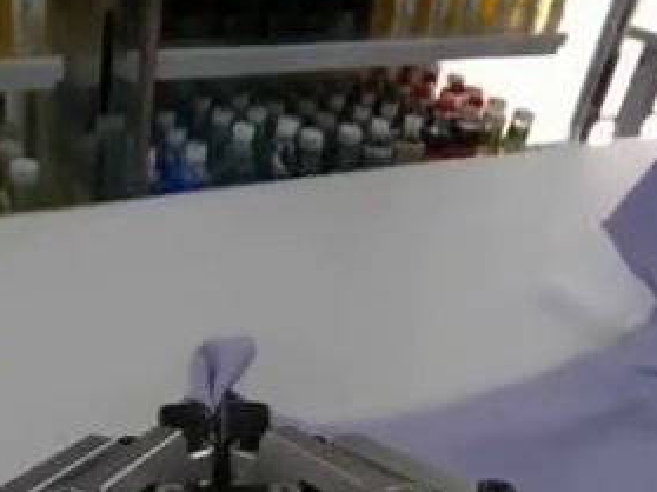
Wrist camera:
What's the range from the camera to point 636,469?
around 372 mm
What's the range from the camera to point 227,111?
around 1218 mm
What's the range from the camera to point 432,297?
around 467 mm
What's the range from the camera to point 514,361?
around 428 mm
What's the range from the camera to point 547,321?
around 472 mm
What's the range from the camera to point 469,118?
around 1472 mm
